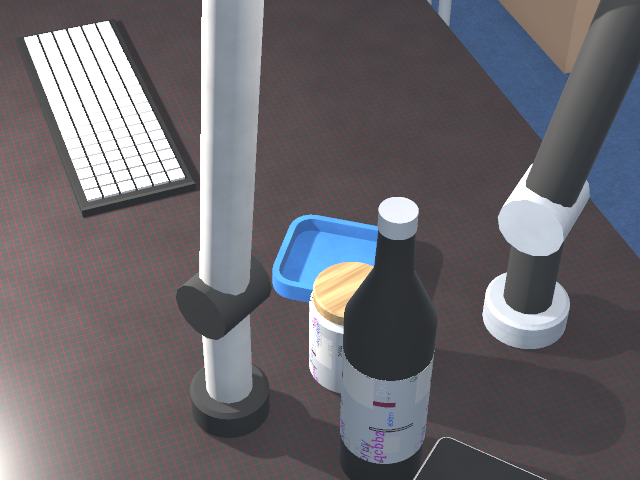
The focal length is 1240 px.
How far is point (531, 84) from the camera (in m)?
3.088
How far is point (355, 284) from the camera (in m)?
1.140
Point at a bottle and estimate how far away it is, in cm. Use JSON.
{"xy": [387, 357], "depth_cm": 98.3}
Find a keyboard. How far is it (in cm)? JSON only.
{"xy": [103, 118], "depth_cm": 146.8}
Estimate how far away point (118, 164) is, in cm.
140.6
